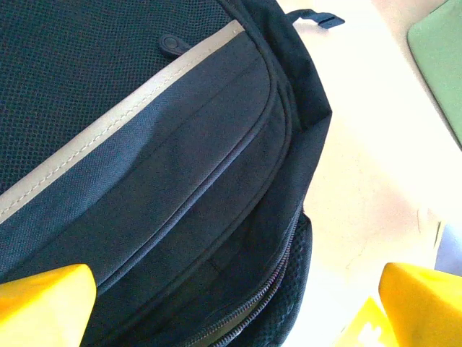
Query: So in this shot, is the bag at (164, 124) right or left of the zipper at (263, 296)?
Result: Left
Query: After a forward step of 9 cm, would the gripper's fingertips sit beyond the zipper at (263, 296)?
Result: Yes
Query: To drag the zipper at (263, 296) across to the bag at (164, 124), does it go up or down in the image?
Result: Up
